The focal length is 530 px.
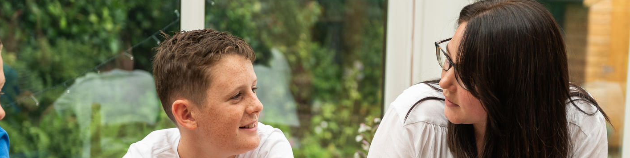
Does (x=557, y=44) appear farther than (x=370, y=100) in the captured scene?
No

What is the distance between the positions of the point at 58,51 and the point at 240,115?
157 centimetres

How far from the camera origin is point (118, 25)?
2.46 metres

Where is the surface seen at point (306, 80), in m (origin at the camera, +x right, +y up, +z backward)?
(-0.04, -0.01, -2.84)

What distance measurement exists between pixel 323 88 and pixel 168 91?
167cm

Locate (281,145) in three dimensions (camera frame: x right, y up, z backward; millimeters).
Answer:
(-85, -167, -1341)

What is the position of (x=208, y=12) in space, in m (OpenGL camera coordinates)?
(-0.52, 0.32, -2.58)

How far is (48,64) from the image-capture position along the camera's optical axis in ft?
7.82

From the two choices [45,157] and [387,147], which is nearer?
[387,147]

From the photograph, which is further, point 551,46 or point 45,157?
point 45,157

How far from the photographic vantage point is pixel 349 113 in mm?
2933

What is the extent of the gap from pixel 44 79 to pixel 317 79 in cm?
132

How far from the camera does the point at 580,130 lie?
1.38m

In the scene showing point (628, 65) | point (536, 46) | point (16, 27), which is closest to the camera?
point (536, 46)

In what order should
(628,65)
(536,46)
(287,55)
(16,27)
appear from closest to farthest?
(536,46)
(628,65)
(16,27)
(287,55)

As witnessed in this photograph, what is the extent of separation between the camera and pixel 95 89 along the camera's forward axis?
2463 mm

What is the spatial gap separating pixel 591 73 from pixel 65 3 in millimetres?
2255

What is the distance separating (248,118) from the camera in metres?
1.21

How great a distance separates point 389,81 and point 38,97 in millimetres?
1692

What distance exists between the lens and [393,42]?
2.81 metres

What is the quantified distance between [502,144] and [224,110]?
0.70m

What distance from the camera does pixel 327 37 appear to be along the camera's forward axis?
2.85m

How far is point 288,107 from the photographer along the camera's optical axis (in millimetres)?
2816
